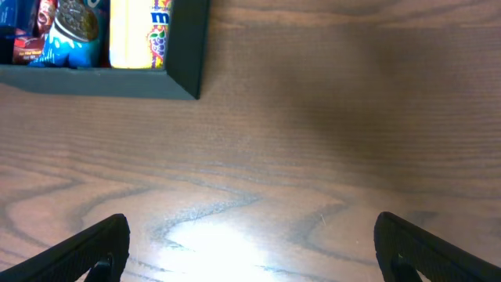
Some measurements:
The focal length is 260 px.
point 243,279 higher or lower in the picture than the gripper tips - Lower.
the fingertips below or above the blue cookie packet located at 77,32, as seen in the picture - Below.
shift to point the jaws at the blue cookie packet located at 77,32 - Left: 15 cm / up: 7 cm.
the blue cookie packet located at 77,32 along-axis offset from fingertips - 16 cm.
